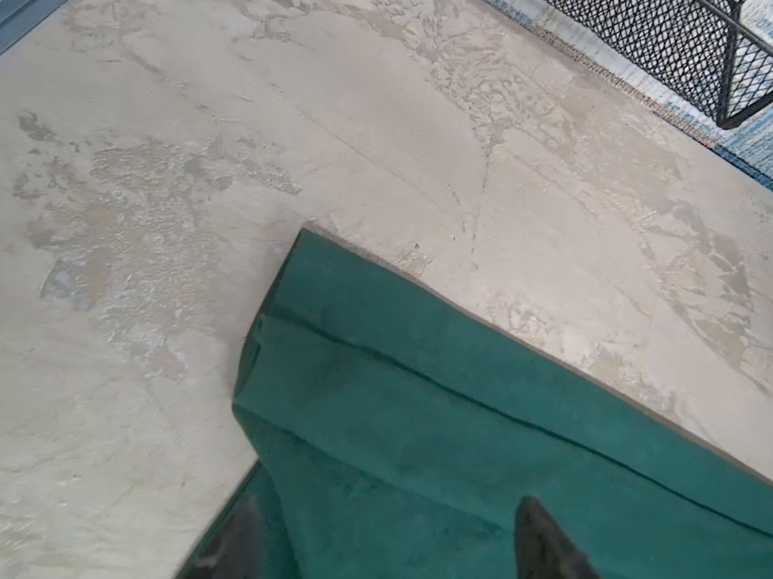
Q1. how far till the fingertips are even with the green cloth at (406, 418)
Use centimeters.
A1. 10.5 centimeters.

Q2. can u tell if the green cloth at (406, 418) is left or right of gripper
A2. Right.

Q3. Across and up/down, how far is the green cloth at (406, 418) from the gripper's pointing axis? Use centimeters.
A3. 1.1 centimeters right; 7.9 centimeters down.

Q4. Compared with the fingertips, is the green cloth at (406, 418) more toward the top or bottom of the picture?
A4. Top.

